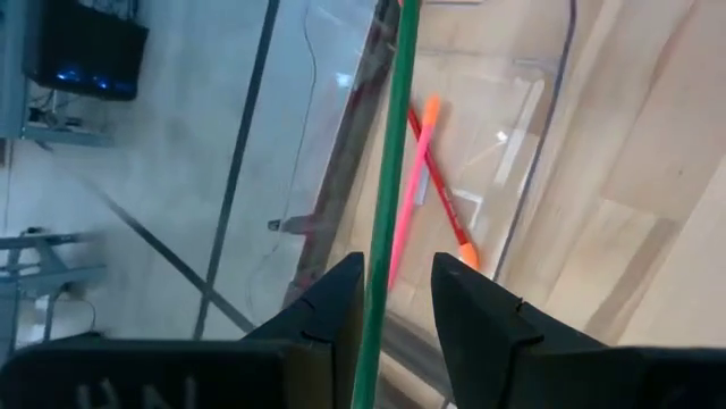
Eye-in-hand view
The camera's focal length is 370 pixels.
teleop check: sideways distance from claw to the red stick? Right: 4.7 centimetres.
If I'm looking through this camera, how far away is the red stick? 30.3 centimetres.
